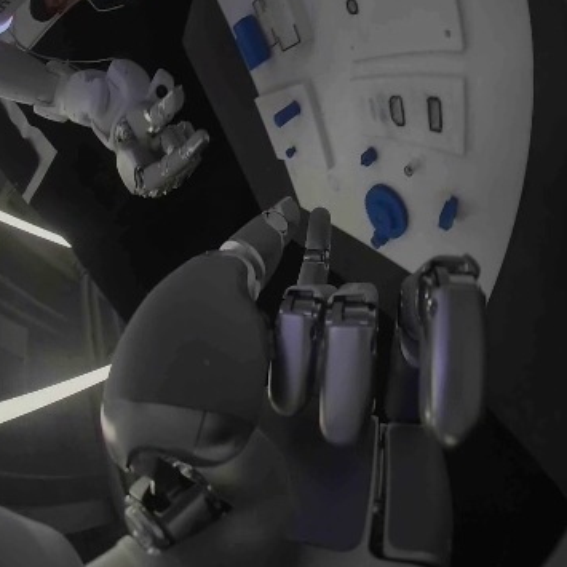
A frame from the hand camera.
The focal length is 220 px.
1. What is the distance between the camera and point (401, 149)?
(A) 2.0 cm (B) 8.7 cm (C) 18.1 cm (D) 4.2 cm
C
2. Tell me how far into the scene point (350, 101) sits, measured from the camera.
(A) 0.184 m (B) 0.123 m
A
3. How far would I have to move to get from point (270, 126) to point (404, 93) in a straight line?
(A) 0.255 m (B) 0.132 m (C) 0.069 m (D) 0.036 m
A
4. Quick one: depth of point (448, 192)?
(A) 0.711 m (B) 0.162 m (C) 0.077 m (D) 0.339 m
B
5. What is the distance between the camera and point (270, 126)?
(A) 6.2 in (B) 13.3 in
B
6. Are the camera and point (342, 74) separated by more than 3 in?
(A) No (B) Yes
B
